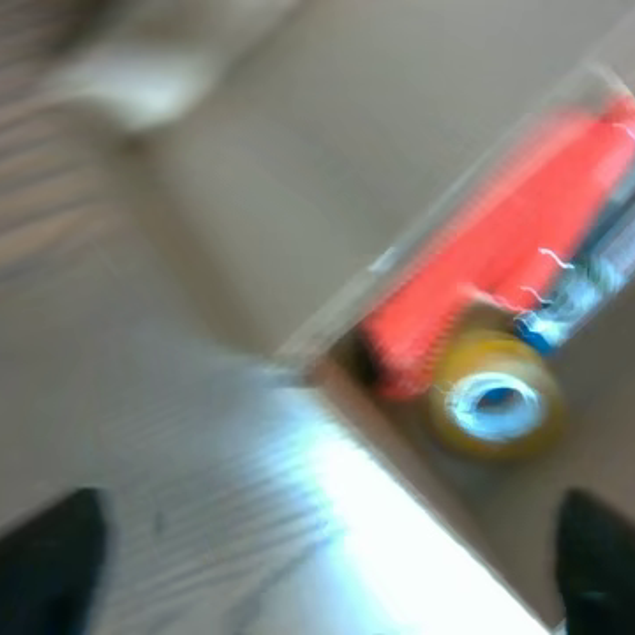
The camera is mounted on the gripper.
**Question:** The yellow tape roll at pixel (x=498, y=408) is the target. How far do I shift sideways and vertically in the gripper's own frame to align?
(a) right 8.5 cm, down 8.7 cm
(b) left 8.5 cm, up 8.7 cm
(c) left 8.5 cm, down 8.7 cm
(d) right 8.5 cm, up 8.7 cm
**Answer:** (a) right 8.5 cm, down 8.7 cm

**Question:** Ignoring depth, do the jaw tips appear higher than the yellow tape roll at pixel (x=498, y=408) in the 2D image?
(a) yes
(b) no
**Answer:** (b) no

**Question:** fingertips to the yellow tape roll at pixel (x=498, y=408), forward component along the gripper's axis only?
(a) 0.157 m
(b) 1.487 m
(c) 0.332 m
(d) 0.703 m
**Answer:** (a) 0.157 m

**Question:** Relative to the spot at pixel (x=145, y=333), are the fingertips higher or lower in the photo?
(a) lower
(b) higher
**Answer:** (a) lower

